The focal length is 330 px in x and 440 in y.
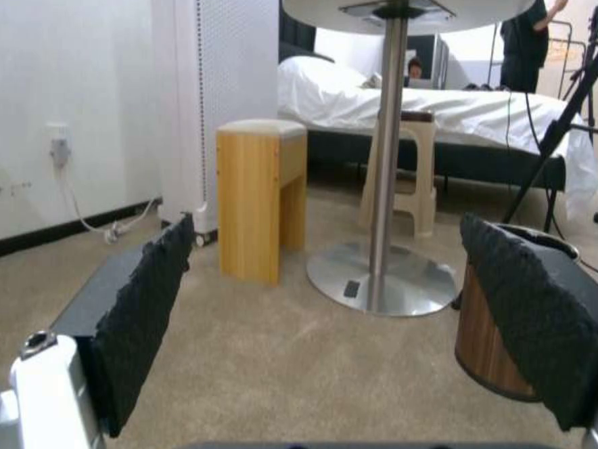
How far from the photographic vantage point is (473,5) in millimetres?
955

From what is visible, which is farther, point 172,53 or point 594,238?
point 594,238

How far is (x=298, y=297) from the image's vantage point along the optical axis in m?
1.128

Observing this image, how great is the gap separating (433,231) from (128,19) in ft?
5.828

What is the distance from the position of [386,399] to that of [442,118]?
161.1 cm

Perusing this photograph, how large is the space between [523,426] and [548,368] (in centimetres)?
81.2

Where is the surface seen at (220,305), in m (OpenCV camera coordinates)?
(-0.251, 0.195, 1.067)

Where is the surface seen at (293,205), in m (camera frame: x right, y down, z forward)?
(-0.019, -0.065, 1.466)

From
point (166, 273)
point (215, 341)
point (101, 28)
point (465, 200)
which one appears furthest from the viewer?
point (465, 200)

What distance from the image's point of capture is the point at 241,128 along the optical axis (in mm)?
1145

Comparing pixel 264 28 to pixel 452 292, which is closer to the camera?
pixel 452 292

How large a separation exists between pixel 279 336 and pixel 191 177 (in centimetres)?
75.1

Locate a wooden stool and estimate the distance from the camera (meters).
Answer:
(261,188), 1.138 meters

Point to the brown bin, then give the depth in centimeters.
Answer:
[485,336], 78.5 centimeters

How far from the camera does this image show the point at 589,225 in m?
2.052

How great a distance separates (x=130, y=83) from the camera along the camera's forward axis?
5.568 feet

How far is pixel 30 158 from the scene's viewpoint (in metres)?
1.358

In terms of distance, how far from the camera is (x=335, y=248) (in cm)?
147.4

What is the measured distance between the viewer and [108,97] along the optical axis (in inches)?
63.35
